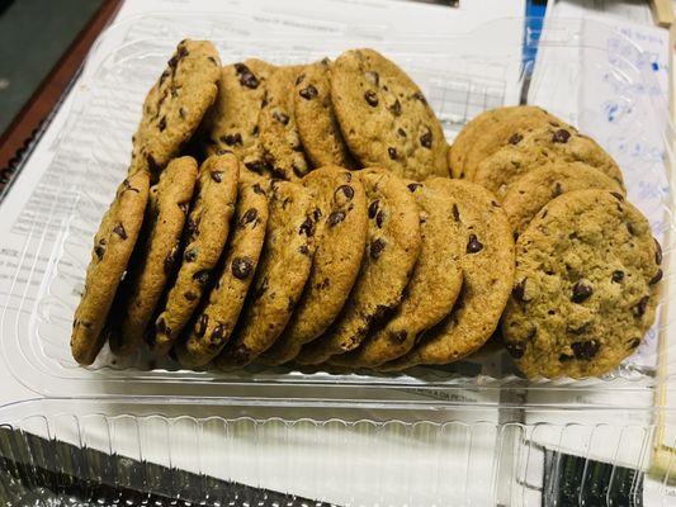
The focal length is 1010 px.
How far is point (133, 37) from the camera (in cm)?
49.6
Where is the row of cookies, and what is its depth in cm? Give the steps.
Location: (563, 243)
Edges: (515, 107), (609, 370)
Span in pixels = √((609 − 515)² + (370 − 107)²) = 279 px
Actual span ≈ 10.6 cm
Distance from the camera = focal length × actual span ÷ span in pixels = 1010 × 10.6 ÷ 279 = 38.4 cm
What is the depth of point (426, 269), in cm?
36.4
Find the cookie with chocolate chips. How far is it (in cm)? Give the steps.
Location: (199, 247)
Edges: (164, 351), (230, 154)
Span in pixels = √((230 − 164)² + (351 − 154)²) = 208 px
Actual span ≈ 7.3 cm
Distance from the camera = focal length × actual span ÷ span in pixels = 1010 × 7.3 ÷ 208 = 35.4 cm
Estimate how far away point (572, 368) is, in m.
0.380
